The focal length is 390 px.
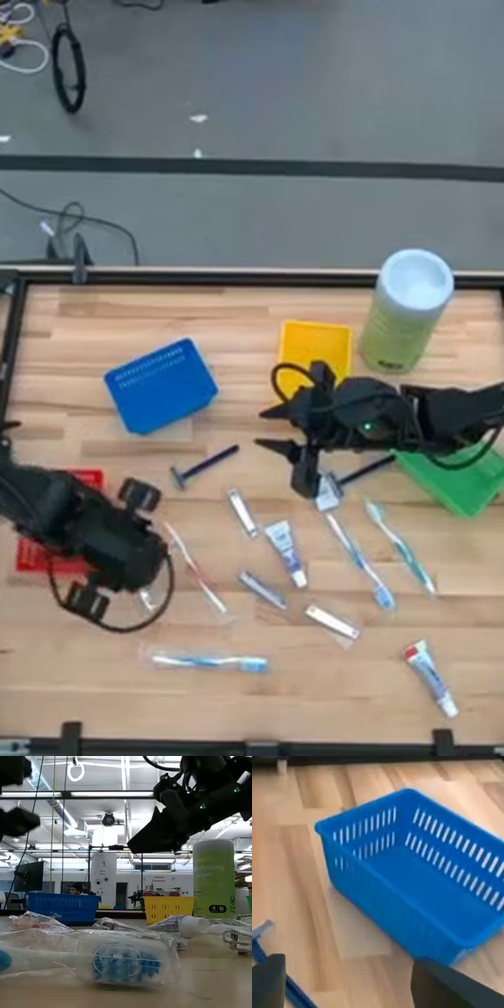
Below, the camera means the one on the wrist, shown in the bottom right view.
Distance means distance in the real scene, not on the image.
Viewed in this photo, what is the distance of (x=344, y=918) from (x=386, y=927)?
3.7cm

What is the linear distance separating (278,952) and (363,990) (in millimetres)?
68

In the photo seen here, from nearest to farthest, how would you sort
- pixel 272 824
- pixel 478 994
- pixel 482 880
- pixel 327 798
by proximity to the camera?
pixel 478 994
pixel 482 880
pixel 272 824
pixel 327 798

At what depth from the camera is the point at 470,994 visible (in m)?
0.081

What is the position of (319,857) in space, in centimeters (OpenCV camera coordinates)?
(-5.7, -2.3, 36.3)

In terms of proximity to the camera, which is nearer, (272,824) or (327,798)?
(272,824)

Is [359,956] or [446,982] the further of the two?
[359,956]

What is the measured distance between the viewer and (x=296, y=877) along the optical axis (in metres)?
0.337

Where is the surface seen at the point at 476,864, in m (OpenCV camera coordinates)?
(0.079, -0.014, 0.335)

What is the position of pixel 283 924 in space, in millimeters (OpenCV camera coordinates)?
(-75, 33, 295)

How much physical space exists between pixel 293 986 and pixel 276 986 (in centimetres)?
17.0

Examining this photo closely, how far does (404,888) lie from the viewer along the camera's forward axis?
1.128 feet

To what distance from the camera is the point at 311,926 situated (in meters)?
0.299

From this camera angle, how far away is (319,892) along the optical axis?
1.078ft

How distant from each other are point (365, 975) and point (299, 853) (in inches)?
5.70

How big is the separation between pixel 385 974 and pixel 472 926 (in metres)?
0.087

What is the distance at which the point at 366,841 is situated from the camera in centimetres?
34.8

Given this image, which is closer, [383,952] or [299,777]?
[383,952]

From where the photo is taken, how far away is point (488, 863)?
329 millimetres

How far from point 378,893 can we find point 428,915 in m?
0.048

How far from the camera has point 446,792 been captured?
19.15 inches

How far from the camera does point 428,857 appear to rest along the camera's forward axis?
14.38 inches

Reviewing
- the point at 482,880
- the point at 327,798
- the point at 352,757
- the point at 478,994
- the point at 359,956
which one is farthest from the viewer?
the point at 352,757
